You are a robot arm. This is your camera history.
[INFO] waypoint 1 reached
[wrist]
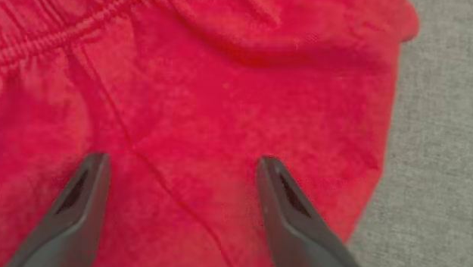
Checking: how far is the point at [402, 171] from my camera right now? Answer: 135 millimeters
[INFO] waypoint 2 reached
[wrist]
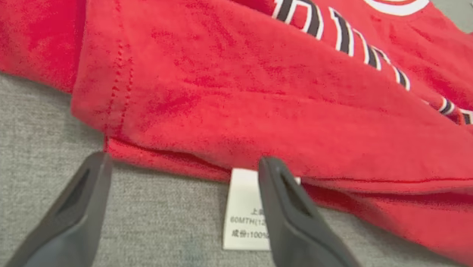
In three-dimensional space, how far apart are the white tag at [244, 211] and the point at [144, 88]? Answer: 57 millimeters
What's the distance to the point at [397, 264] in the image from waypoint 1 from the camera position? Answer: 123 millimeters
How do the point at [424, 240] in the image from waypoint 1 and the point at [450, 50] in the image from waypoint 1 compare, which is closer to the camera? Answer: the point at [424, 240] in the image from waypoint 1
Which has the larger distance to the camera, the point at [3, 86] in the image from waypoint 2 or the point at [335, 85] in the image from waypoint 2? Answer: the point at [335, 85] in the image from waypoint 2
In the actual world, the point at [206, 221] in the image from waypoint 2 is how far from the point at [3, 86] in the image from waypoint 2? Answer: 86 millimeters
